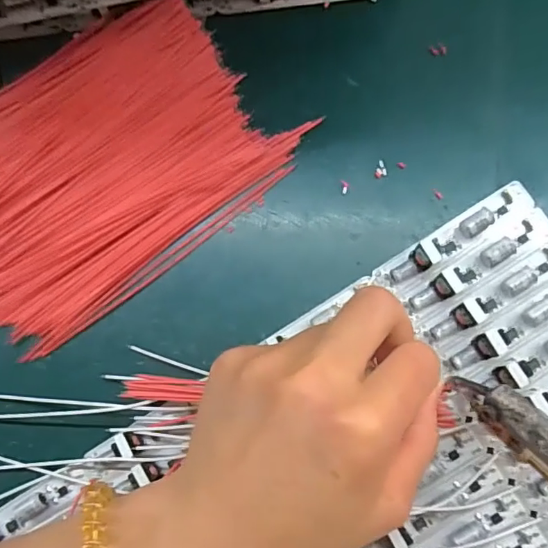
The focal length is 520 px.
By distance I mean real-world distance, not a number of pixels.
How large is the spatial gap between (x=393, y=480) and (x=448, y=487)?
0.054 meters

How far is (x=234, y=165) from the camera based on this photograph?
24.3 cm

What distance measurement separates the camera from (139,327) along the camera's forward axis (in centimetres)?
23.6

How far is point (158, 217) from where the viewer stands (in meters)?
0.242

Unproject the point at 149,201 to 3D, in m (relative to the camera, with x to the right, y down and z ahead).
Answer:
(-0.057, -0.032, 0.243)

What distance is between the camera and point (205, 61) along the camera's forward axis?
0.812 ft

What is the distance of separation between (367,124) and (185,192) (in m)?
0.088

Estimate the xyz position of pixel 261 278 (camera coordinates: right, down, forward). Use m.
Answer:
(-0.006, 0.003, 0.238)

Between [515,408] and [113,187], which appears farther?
[113,187]

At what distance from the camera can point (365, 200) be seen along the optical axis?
0.241m

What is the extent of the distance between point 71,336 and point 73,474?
0.204ft

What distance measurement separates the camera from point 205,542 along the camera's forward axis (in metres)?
0.157

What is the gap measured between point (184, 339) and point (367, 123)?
12.8cm

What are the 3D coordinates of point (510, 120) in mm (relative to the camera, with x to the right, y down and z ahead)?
(103, -66, 243)

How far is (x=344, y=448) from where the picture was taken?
0.475 ft

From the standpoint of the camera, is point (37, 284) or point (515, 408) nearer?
point (515, 408)

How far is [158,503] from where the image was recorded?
0.171m

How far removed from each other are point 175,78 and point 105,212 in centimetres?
6.8

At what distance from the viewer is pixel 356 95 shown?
0.829 feet

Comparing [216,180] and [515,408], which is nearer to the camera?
[515,408]

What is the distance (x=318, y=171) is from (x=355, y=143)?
21mm
